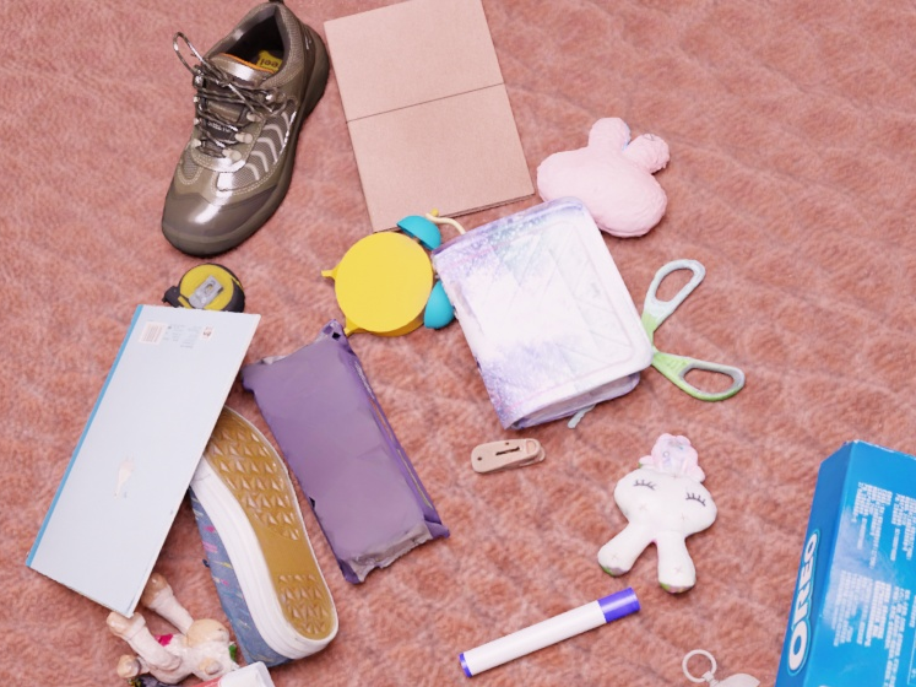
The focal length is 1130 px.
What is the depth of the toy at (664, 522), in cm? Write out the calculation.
Edge pixels: (666, 433), (623, 574)
Actual span ≈ 11.3 cm
Span in the image = √((666 − 623)² + (574 − 433)²) = 147 px
Distance = focal length × actual span / span in the image = 1130 × 11.3 / 147 = 86.9 cm
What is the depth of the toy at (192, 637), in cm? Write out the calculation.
Edge pixels: (109, 628), (228, 629)
Actual span ≈ 9.4 cm
Span in the image = √((228 − 109)² + (629 − 628)²) = 119 px
Distance = focal length × actual span / span in the image = 1130 × 9.4 / 119 = 89.3 cm
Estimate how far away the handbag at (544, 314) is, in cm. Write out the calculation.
Edge pixels: (504, 216), (587, 408)
Actual span ≈ 16.4 cm
Span in the image = √((587 − 504)² + (408 − 216)²) = 209 px
Distance = focal length × actual span / span in the image = 1130 × 16.4 / 209 = 88.7 cm
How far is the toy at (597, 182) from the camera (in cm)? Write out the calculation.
Edge pixels: (537, 167), (665, 167)
Actual span ≈ 10.6 cm
Span in the image = 665 − 537 = 128 px
Distance = focal length × actual span / span in the image = 1130 × 10.6 / 128 = 93.6 cm
